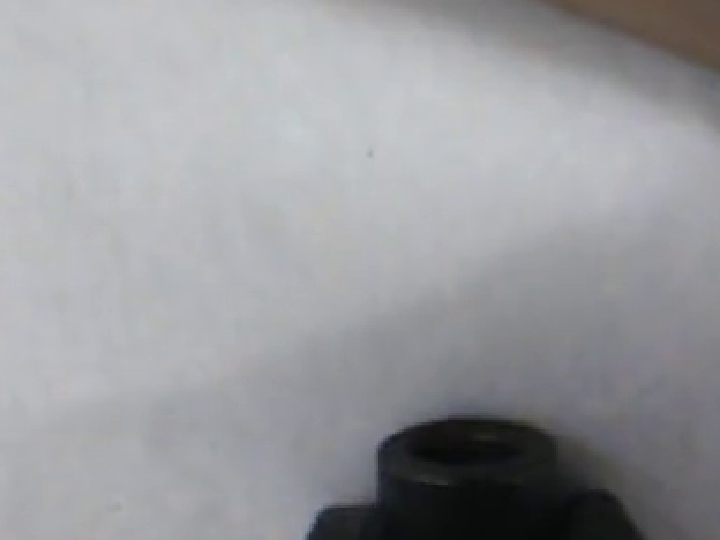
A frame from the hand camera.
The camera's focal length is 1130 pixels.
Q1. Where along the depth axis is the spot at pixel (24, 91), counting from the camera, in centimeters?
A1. approx. 10.4 cm

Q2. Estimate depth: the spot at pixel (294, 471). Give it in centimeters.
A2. approx. 11.0 cm

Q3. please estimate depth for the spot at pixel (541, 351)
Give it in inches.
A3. approx. 4.1 in

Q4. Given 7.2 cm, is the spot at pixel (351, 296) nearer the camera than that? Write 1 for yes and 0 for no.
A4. 0

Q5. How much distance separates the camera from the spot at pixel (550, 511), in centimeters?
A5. approx. 10.3 cm

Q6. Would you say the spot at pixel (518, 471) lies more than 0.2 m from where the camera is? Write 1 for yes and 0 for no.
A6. 0

